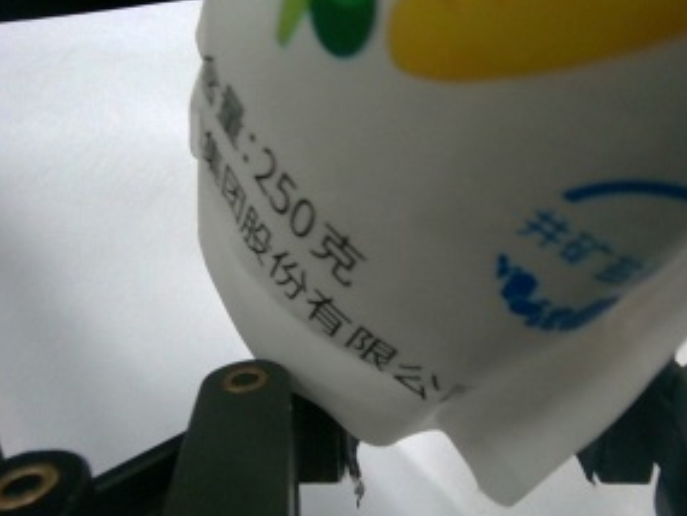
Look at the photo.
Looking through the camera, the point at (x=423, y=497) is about 0.135 m away.
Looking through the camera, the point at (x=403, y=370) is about 0.067 m away.
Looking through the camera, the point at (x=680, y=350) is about 0.168 m away.
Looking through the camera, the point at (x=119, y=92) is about 0.292 m away.
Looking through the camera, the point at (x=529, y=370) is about 0.061 m away.
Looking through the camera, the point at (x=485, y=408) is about 0.068 m away.
